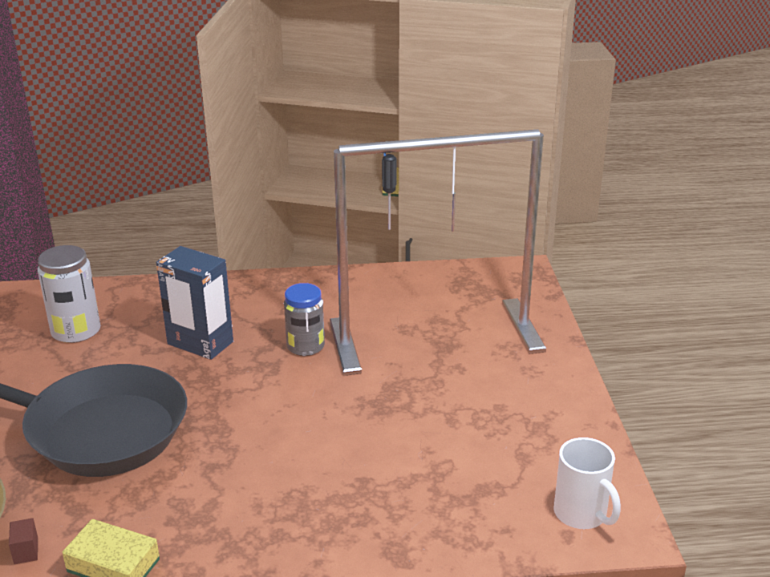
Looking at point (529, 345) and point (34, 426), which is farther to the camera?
point (529, 345)

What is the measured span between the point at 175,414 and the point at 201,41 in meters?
0.724

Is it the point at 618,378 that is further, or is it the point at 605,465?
the point at 618,378

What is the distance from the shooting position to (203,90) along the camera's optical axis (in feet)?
6.441

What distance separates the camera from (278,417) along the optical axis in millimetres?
1609

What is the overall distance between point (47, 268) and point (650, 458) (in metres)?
1.710

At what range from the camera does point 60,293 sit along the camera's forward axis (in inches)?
67.92

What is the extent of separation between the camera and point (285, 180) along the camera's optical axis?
250.4 cm

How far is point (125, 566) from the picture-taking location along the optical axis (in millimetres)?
1297

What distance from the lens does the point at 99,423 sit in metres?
1.591

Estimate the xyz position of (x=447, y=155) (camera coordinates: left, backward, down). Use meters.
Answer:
(-0.135, -2.252, -0.289)

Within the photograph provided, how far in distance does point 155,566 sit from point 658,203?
308.3 centimetres

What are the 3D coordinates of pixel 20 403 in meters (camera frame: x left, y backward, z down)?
(0.553, -1.580, 0.175)

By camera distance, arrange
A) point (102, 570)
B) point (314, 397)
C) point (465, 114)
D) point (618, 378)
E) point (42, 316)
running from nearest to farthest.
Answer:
point (102, 570) → point (314, 397) → point (42, 316) → point (465, 114) → point (618, 378)

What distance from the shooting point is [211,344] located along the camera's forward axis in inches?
67.98

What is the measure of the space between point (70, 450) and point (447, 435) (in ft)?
1.837

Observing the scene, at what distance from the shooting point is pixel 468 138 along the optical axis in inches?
63.05
